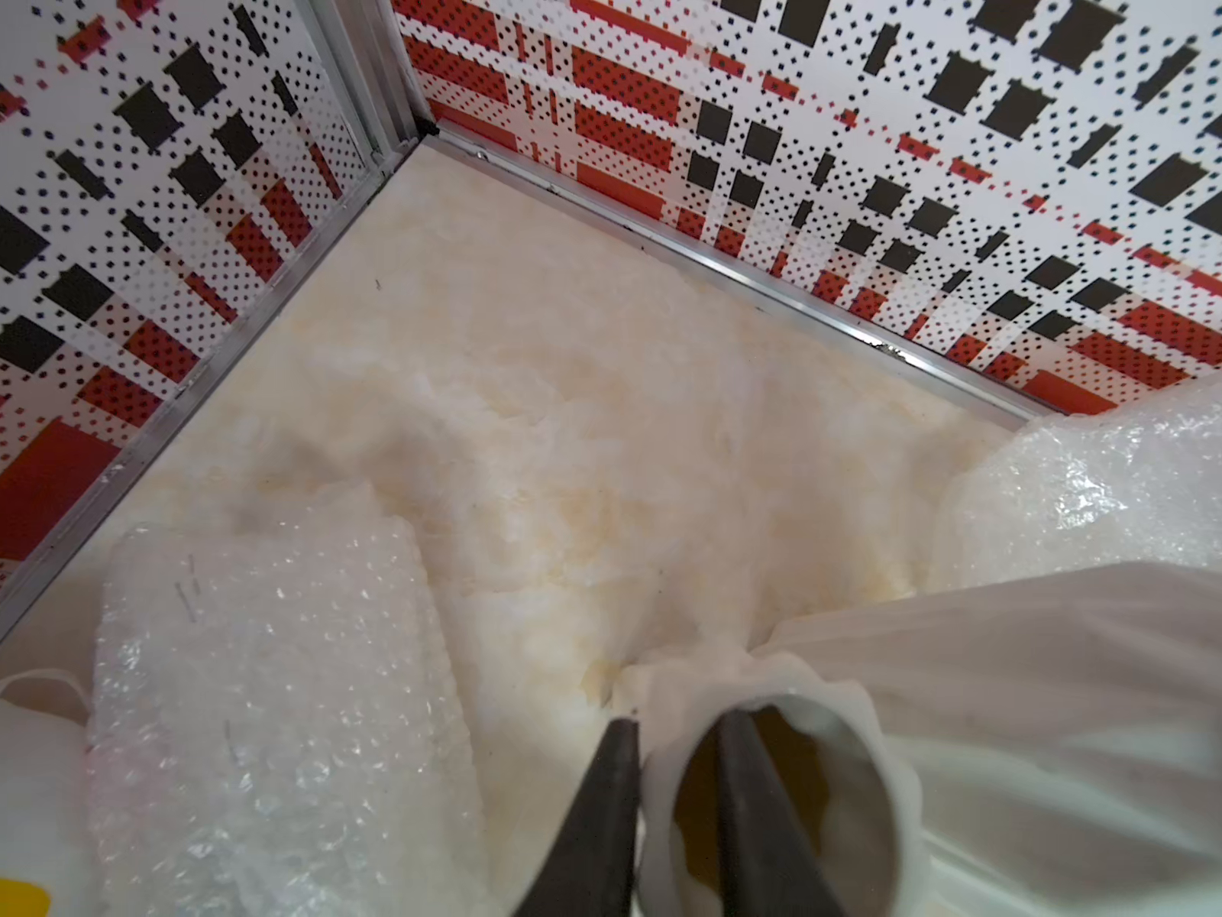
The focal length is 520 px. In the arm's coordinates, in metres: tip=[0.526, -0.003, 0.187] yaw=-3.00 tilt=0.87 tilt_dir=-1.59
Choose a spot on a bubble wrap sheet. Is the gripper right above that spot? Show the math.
Bubble wrap sheet: at (287, 788)
Spot straight below the gripper: (610, 703)
Offset right in the image ~ -0.102 m
Offset up in the image ~ -0.018 m
Image right, in the arm's axes = (cos(yaw), sin(yaw)) = (cos(-3.00), sin(-3.00)) = (-0.990, -0.141)
Image up, in the arm's axes = (-sin(yaw), cos(yaw)) = (0.141, -0.990)
Move = offset right * image right + offset up * image up = -0.102 * (-0.990, -0.141) + (-0.018) * (0.141, -0.990) = (0.098, 0.032) m
New position = tip + move = (0.526, -0.003) + (0.098, 0.032) = (0.624, 0.029) m
Distance to move = sqrt(0.098**2 + 0.032**2) = 0.103 m
Lined up (within 0.02 m)? 0.103 >= 0.02, so no
